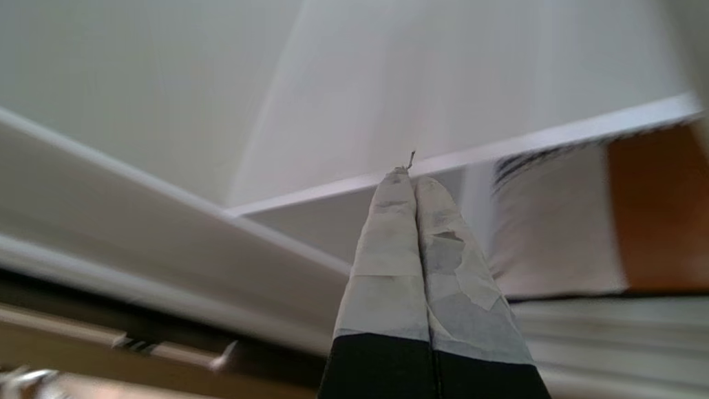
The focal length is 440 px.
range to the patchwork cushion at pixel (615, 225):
0.515 m
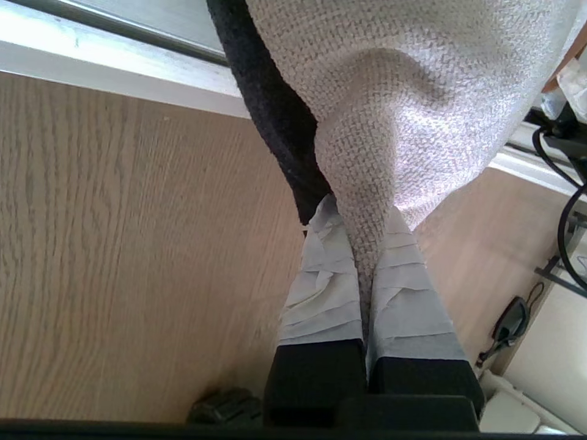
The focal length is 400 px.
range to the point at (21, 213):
0.279 m
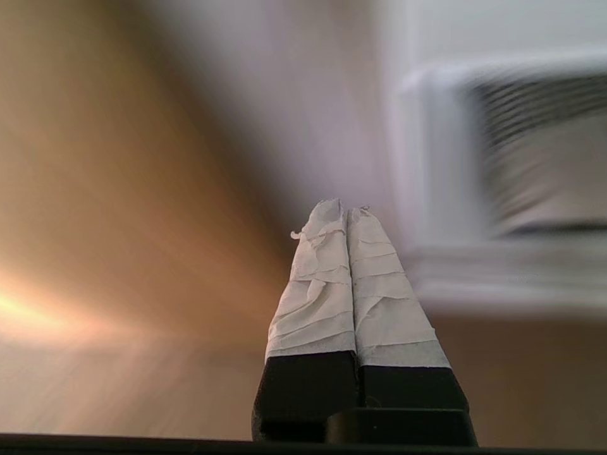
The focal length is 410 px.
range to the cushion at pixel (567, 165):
0.703 m
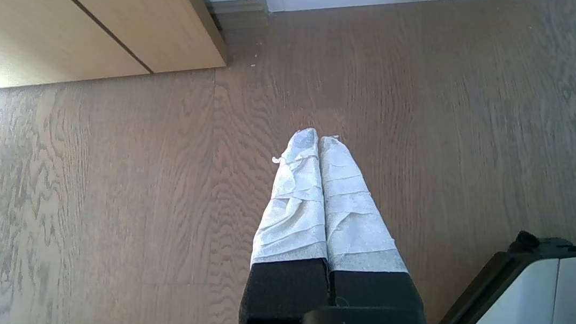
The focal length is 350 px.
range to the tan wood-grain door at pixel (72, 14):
0.502 m
